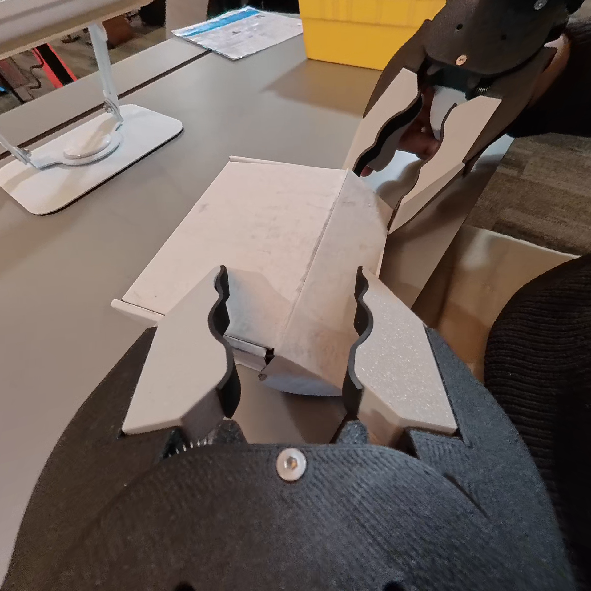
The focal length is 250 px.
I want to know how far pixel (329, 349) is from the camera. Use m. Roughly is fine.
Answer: Around 0.13m.
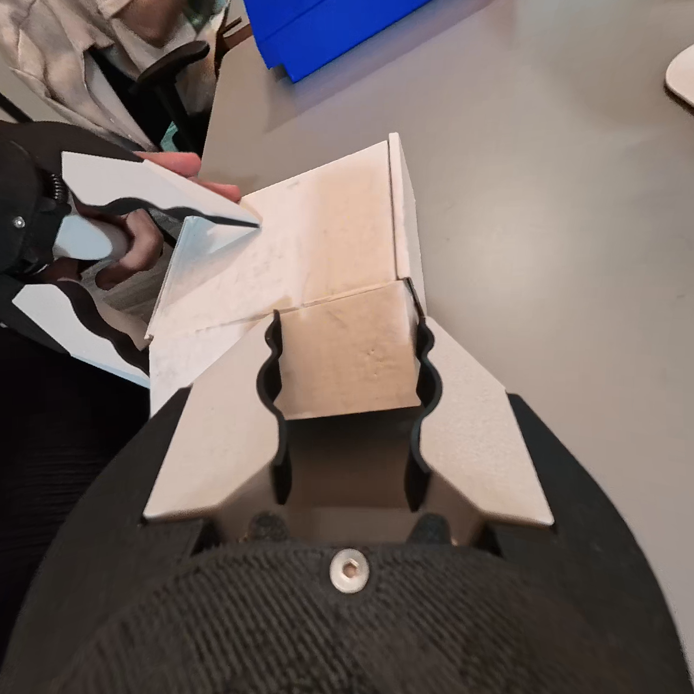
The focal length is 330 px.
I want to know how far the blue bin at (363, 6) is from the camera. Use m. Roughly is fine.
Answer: Around 0.34m.
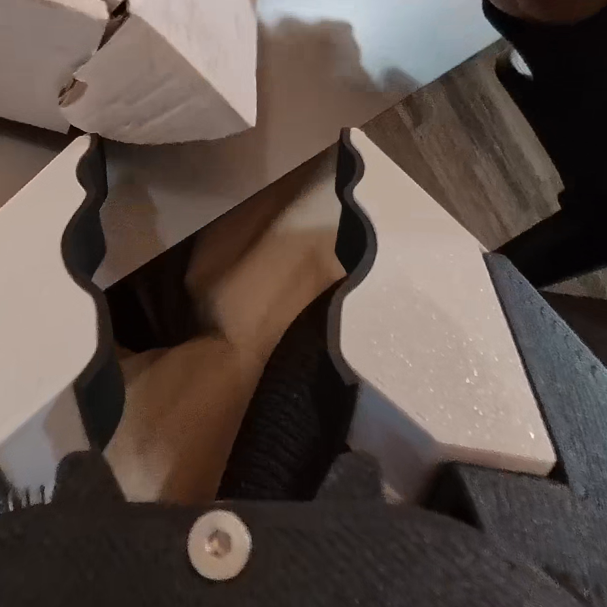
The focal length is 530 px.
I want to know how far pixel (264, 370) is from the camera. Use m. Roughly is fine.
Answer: Around 0.27m.
